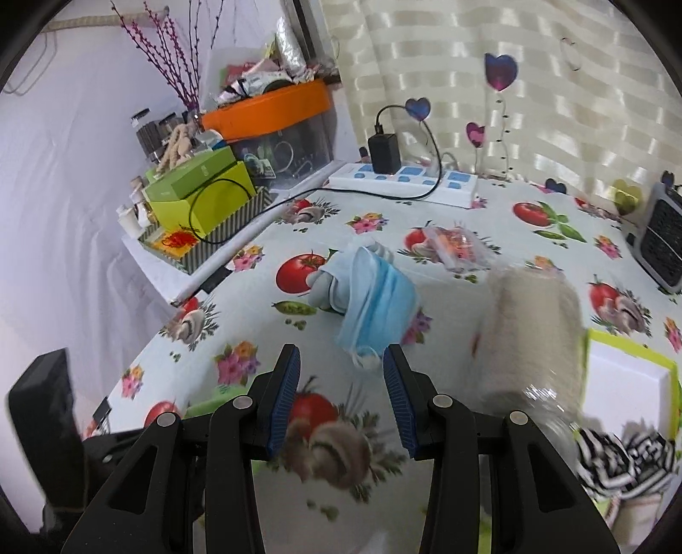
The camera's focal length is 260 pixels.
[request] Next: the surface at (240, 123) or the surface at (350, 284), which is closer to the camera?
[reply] Going with the surface at (350, 284).
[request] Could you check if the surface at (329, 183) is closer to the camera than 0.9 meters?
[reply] yes
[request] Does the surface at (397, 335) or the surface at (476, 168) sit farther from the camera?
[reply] The surface at (476, 168), I'd say.
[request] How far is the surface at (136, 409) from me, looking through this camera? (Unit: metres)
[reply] That's 0.192 meters.
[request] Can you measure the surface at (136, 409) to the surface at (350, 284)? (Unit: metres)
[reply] They're about 0.260 meters apart.
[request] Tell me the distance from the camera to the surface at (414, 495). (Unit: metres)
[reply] About 0.116 meters.
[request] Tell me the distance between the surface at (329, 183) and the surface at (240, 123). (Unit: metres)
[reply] 0.193 meters or so.
